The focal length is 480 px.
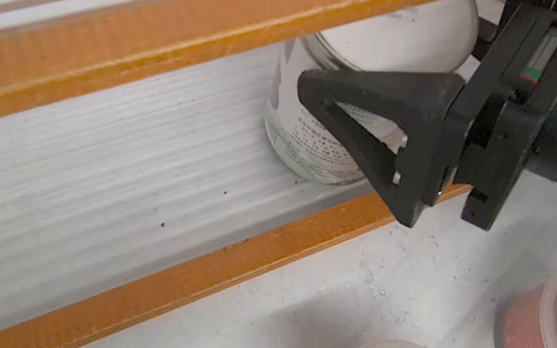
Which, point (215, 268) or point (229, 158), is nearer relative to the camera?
point (215, 268)

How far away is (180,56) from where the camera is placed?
0.15 metres

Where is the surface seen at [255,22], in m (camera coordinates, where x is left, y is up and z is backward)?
(0.008, 0.043, -0.158)

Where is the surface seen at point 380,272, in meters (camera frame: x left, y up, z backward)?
(-0.064, -0.060, -0.306)

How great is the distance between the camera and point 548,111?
174mm

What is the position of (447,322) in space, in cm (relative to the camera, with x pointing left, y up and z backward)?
(-10.5, -8.9, -30.4)

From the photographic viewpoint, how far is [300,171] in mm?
301

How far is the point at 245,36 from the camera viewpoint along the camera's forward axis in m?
0.16

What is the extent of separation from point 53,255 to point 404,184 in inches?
7.49

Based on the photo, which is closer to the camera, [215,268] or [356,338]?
[215,268]

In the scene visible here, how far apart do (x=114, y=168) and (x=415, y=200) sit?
17.7cm

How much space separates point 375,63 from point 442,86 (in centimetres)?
4.0

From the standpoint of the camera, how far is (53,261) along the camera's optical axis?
0.846 ft

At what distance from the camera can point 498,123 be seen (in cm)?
17.8

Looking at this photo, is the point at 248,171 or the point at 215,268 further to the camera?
the point at 248,171

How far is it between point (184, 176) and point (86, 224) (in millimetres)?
64

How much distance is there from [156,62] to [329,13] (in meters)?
0.06

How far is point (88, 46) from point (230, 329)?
0.18m

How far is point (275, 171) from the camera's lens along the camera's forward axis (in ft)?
1.03

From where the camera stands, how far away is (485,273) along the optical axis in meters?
0.32

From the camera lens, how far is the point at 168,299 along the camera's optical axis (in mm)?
248
